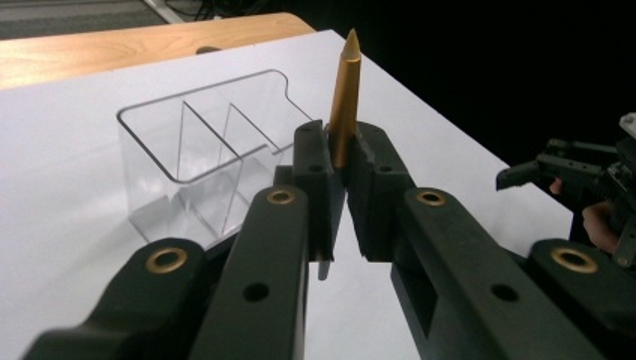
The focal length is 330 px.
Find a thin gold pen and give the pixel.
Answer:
(344, 96)

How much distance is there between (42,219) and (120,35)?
0.289 meters

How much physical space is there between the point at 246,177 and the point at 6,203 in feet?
0.554

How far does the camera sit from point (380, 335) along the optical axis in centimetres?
25.8

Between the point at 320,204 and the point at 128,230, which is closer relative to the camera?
the point at 320,204

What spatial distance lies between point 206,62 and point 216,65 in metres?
0.013

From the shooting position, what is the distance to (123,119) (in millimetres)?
180

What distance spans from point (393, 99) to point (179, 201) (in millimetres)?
419

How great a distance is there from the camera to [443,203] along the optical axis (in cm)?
7.8

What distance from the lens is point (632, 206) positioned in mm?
259

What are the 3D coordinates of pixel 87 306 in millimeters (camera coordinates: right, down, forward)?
(-143, 79, 201)

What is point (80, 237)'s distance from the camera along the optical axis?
22.5cm

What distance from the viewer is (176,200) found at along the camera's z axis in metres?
0.171

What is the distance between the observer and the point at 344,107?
3.99 inches

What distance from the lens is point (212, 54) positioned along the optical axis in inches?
16.55

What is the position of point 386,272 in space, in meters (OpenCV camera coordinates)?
(0.063, 0.085, 0.299)

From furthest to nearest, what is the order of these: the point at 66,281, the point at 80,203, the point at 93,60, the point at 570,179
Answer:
the point at 93,60, the point at 570,179, the point at 80,203, the point at 66,281

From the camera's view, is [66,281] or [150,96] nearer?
[66,281]
